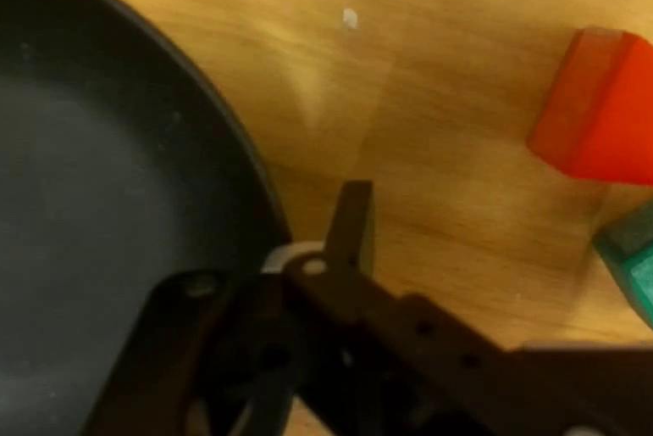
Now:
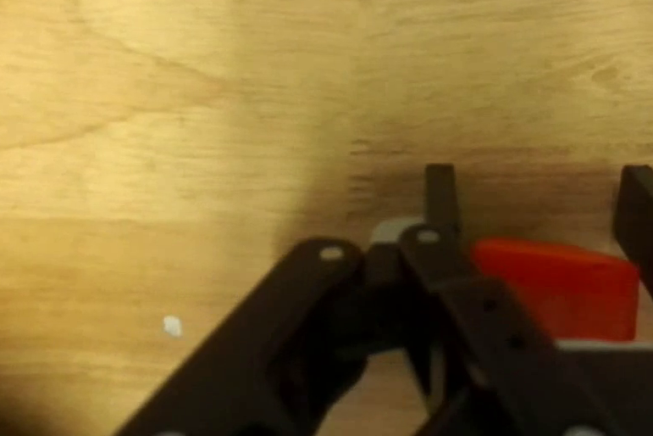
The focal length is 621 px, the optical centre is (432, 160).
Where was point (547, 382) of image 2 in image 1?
on the gripper
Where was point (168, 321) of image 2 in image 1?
[347, 13]
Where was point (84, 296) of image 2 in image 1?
out of view
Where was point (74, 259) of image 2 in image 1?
out of view
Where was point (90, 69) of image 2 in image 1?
out of view
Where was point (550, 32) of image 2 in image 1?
out of view
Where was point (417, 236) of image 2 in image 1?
on the gripper
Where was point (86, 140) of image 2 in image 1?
out of view
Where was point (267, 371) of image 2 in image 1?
on the gripper
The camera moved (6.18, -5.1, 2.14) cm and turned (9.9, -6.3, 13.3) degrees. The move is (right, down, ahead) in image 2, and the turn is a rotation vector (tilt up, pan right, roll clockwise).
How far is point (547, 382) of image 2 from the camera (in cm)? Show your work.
Same point in image 1: it moves with the camera, so can't triangulate
Depth by eye ≈ 7.7 cm
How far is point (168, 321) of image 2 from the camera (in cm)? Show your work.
Same point in image 1: (347, 13)
Lens distortion: small
With the camera's turn undone = (347, 13) rotated by (-9.9, 6.3, -13.3) degrees = (398, 138)
Shift in x = 398 - 168 = 230 px
Pixels from centre = 398 - 432 = -34 px
Depth = (focal length · move right - pixels from centre · move ahead) / shift = (621 · 6.18 - (-34) · 2.14) / 230 = (3837.78 - (-72.76)) / 230 = 3910.54 / 230 = 17.0 cm
